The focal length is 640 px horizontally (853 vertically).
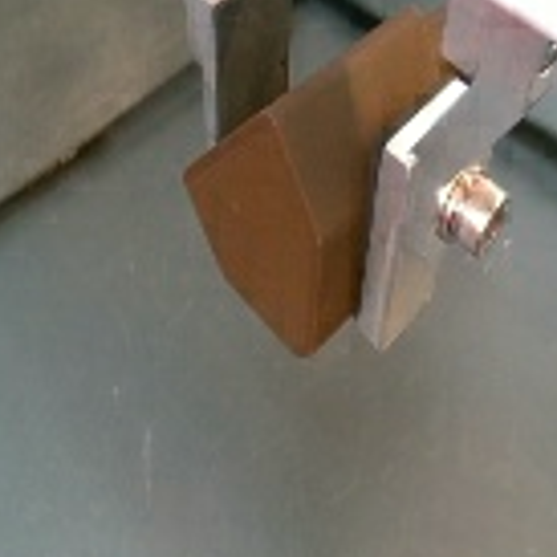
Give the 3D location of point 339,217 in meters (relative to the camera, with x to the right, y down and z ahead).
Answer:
(0.012, -0.008, 0.122)

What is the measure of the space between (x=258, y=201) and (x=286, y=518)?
7.6 centimetres

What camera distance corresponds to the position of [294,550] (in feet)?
0.556

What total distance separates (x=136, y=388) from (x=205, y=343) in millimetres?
25

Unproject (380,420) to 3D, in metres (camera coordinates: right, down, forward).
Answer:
(0.031, 0.033, 0.192)

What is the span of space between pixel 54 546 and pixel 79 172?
11.4 cm

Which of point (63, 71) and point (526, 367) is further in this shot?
point (63, 71)

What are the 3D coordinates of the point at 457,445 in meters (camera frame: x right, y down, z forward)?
(0.054, 0.038, 0.189)

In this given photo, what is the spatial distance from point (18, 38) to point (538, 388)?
19.7 centimetres

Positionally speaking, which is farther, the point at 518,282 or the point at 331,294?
the point at 518,282

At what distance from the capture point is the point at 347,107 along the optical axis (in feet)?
0.423

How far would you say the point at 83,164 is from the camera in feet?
0.804

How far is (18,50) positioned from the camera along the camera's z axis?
0.227m

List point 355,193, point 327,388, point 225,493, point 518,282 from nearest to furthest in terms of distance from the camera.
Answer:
point 355,193 → point 225,493 → point 327,388 → point 518,282

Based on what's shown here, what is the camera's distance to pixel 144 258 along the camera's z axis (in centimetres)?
22.3

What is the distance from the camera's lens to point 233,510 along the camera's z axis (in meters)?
0.175

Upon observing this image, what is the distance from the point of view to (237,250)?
0.463 feet

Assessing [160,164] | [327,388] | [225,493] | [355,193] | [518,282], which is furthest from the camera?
[160,164]

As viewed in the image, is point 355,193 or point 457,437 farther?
point 457,437

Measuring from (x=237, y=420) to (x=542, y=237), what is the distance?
0.127 metres

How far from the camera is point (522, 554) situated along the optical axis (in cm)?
17.2

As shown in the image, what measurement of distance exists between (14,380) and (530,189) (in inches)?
7.64

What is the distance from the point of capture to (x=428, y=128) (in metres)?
0.110
